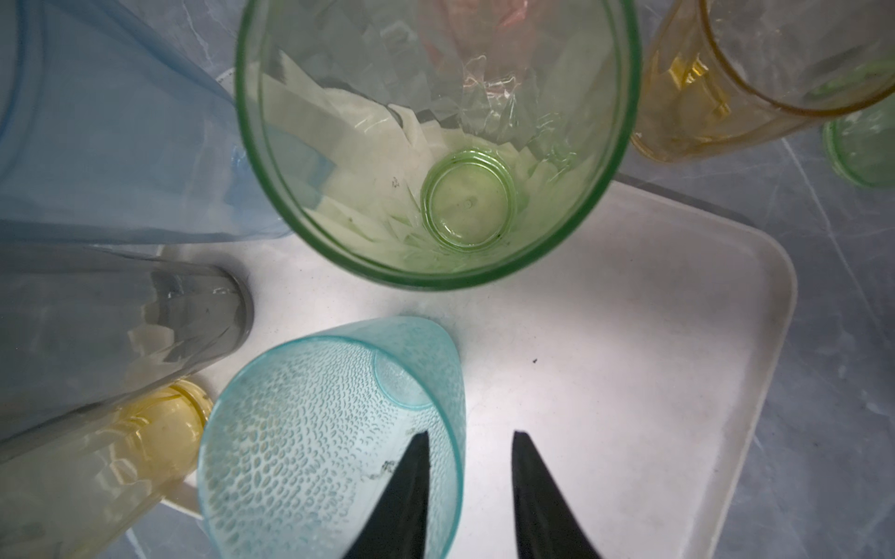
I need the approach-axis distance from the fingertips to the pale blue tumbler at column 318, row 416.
approximately 4.3 cm

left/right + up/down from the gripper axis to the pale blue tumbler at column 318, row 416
left 7.0 cm, down 3.8 cm

